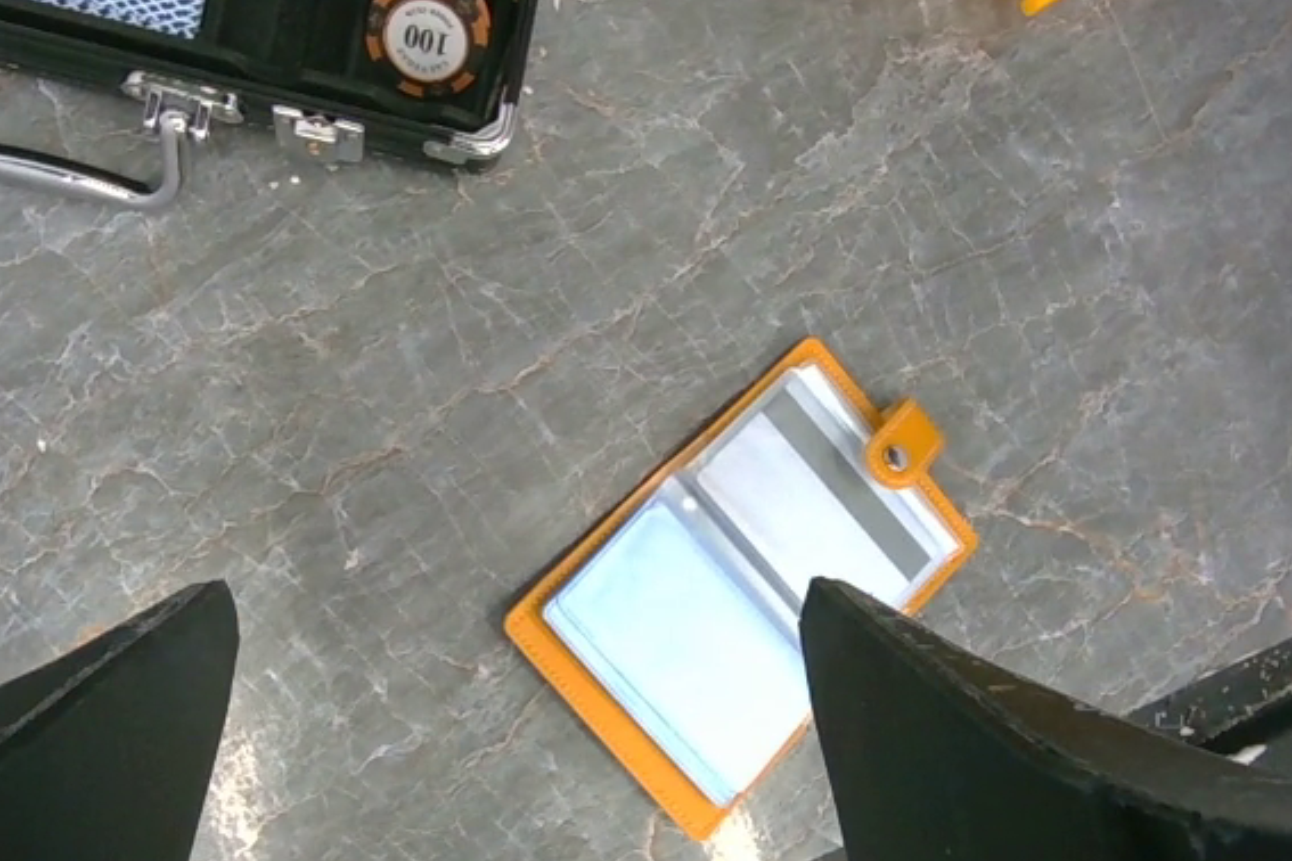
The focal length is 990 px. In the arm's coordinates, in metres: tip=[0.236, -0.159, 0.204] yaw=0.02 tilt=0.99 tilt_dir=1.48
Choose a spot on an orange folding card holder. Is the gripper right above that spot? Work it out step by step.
Orange folding card holder: at (908, 445)
Where the gripper would land: (429, 593)
Error right in the picture ≈ 0.166 m
Error up in the picture ≈ 0.052 m
Picture right, in the arm's axes = (cos(yaw), sin(yaw)) = (cos(0.02), sin(0.02)) = (1.000, 0.020)
Picture up, in the arm's axes = (-sin(yaw), cos(yaw)) = (-0.020, 1.000)
Move = error right · picture right + error up · picture up = 0.166 · (1.000, 0.020) + 0.052 · (-0.020, 1.000) = (0.165, 0.055) m
New position = tip + move = (0.236, -0.159) + (0.165, 0.055) = (0.401, -0.104) m
Distance to move = √(0.165² + 0.055²) = 0.174 m
Lined up (within 0.02 m)? 0.174 ≥ 0.02, so no
